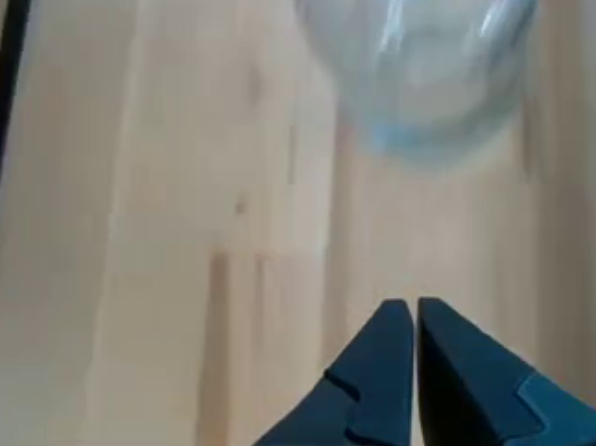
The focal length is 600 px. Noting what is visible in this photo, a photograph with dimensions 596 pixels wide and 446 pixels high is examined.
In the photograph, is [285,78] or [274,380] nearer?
[274,380]

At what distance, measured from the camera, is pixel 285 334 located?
8.26 inches

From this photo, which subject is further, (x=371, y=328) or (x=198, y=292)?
(x=198, y=292)

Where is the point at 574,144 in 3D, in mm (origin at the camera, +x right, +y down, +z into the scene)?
(93, -26, 192)

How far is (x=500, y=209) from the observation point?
196mm

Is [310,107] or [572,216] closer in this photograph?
[572,216]

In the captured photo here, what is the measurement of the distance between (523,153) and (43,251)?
0.609ft

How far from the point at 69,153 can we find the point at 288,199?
0.096 metres

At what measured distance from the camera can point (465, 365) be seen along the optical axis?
0.074 metres

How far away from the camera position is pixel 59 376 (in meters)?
0.232

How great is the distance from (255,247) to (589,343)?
0.385ft

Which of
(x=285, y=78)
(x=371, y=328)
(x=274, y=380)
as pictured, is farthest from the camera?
(x=285, y=78)

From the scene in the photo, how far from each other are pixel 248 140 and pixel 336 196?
0.136ft

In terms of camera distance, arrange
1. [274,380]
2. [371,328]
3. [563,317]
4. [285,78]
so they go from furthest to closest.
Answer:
[285,78] → [274,380] → [563,317] → [371,328]

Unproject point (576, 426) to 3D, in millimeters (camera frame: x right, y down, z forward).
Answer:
(29, 21, 59)

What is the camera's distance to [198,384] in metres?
0.216

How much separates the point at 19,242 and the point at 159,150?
0.068 metres

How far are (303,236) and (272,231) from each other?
12mm

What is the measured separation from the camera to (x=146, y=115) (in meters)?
0.243

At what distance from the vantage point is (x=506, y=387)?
0.068m

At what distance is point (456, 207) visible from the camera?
0.658ft

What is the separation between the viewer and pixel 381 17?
13.1 cm

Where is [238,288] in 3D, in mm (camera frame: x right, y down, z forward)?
(-21, 24, 218)
